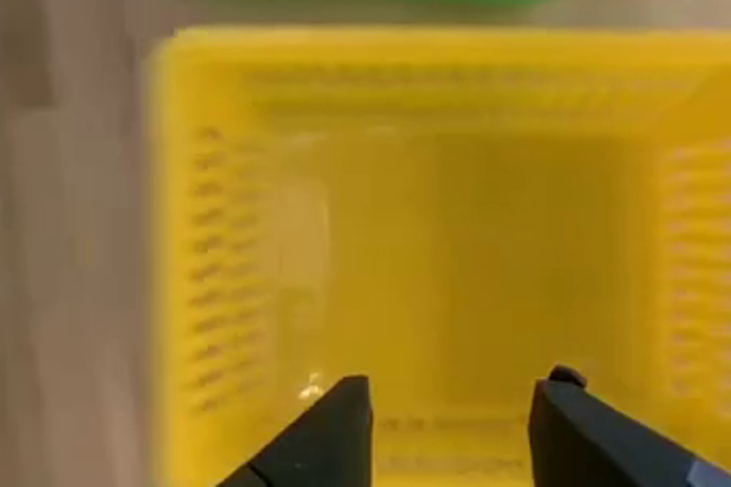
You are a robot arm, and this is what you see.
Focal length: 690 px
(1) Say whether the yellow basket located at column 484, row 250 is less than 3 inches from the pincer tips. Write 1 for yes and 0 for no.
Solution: 0
